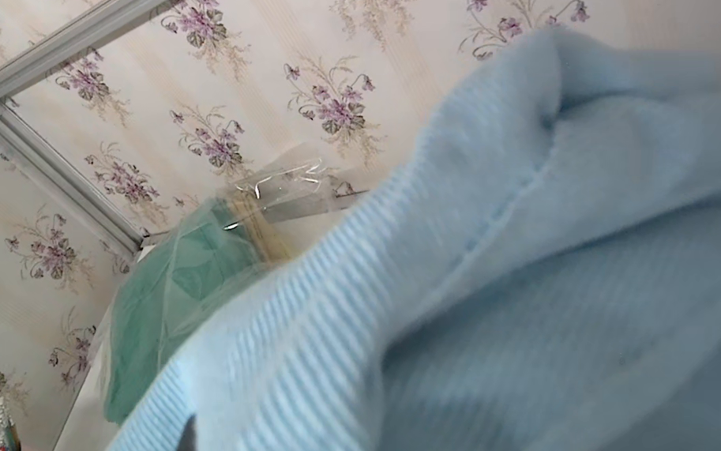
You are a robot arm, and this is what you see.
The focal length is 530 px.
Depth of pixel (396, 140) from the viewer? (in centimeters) 71.5 centimeters
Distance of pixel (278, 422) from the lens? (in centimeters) 7.4 centimeters
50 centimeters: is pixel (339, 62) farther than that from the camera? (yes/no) yes
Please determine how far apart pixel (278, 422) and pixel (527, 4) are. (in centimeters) 56.6 centimeters
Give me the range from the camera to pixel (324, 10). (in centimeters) 58.5 centimeters
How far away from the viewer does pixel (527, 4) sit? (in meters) 0.558 meters
